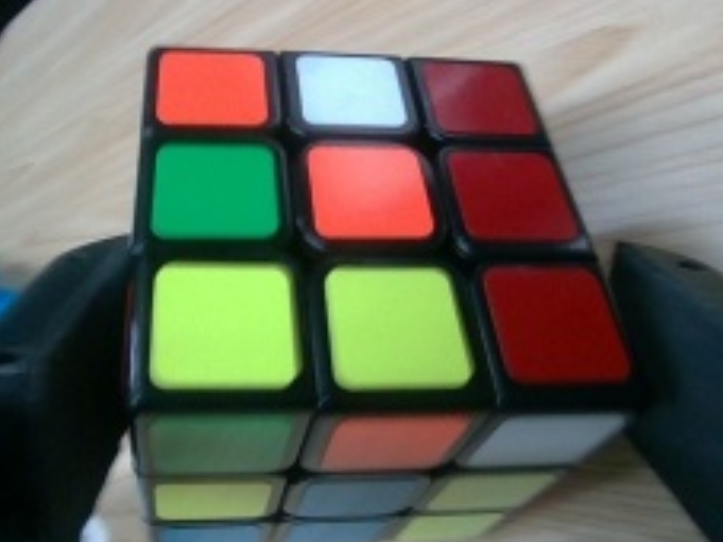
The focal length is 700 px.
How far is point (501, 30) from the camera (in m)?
0.159
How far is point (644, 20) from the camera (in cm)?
13.2
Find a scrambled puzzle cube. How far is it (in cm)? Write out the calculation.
Pixel: (380, 358)
Edges: (132, 301), (609, 301)
Apparent size = 609 - 132 = 477 px
Real size ≈ 5.5 cm
Distance = focal length * real size / apparent size = 700 * 5.5 / 477 = 8.1 cm
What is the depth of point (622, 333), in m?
0.080
